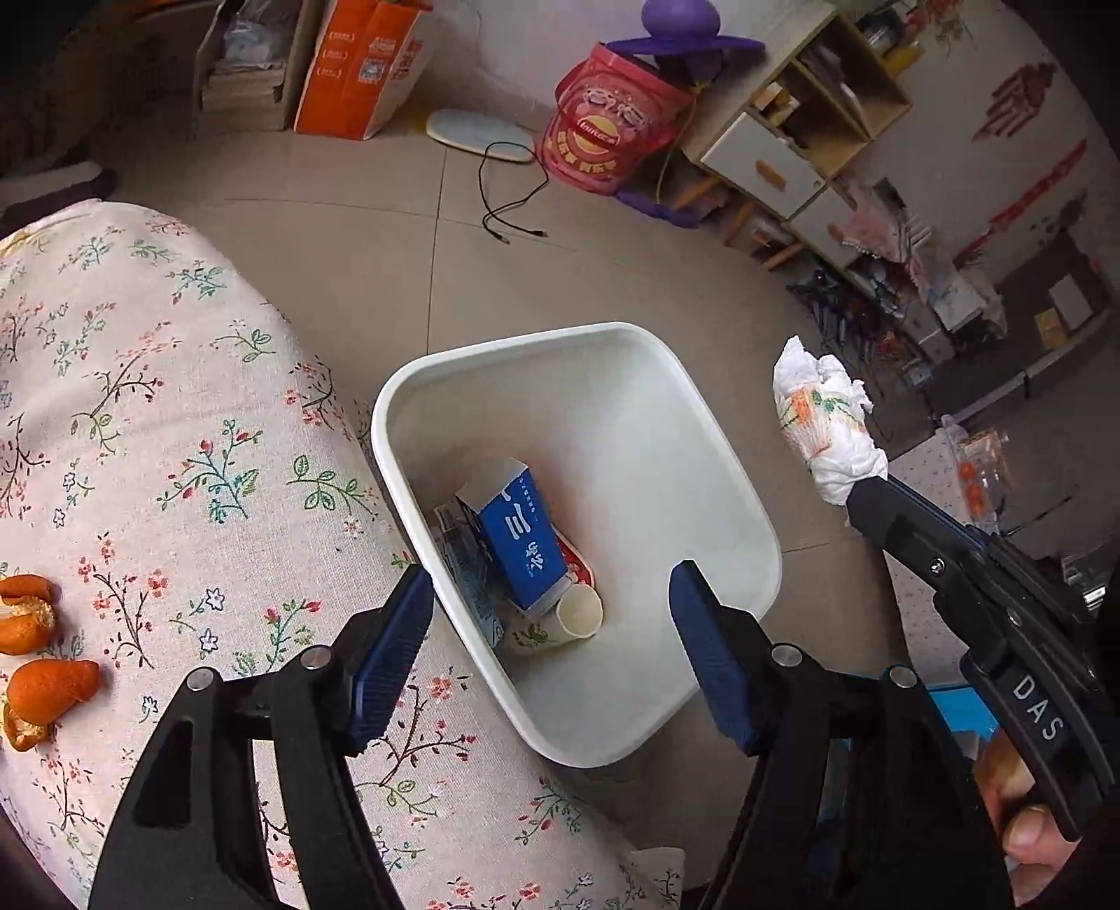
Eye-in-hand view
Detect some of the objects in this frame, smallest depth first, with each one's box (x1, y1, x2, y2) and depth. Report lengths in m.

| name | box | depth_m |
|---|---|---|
| paper cup | [780, 388, 832, 464] | 0.121 |
| blue box | [456, 458, 572, 616] | 0.305 |
| white trash bin | [372, 323, 781, 767] | 0.357 |
| paper cup | [500, 584, 603, 654] | 0.371 |
| pink bucket | [538, 44, 692, 195] | 0.689 |
| white wooden cabinet | [701, 113, 825, 218] | 0.771 |
| white bathroom scale | [426, 109, 534, 163] | 0.772 |
| white wooden cabinet | [788, 187, 860, 268] | 0.972 |

